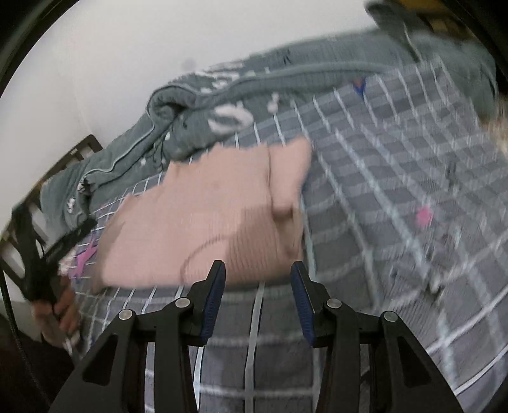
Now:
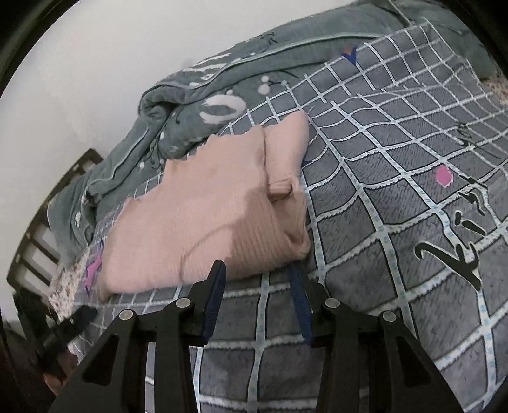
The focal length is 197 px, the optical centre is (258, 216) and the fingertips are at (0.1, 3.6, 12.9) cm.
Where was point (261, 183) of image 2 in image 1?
[265, 200]
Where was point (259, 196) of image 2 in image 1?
[263, 211]
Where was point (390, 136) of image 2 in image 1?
[384, 169]
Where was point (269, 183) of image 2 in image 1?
[272, 201]
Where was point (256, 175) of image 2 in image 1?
[260, 192]
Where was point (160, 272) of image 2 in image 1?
[160, 271]
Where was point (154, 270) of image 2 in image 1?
[154, 269]
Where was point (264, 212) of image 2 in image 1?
[266, 227]
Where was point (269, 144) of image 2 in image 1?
[274, 165]
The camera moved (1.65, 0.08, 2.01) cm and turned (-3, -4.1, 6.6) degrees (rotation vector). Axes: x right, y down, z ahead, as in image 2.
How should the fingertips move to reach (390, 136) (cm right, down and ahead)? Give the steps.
In image 1: (384, 169)
Lens distortion: too large to triangulate
Depth ≈ 13.9 cm
Right of the camera ≈ 12.1 cm
Down from the camera ≈ -7.3 cm
From the fingertips = (right, down, depth) − fingertips = (12.1, -7.3, 13.9) − (0.1, 3.6, 12.9) = (12.0, -10.9, 1.0) cm
Between the fingers? no
